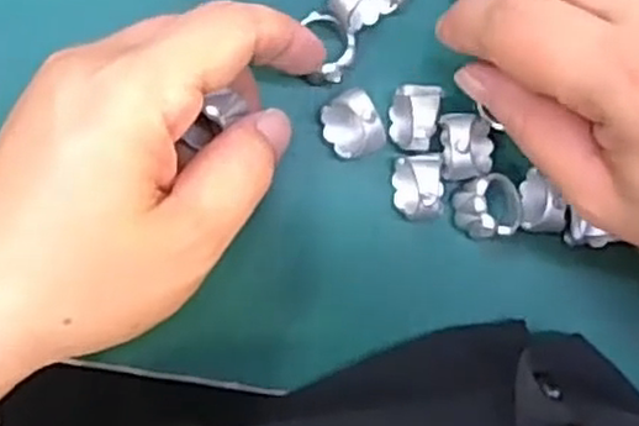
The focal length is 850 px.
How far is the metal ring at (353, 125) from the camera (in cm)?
27.5
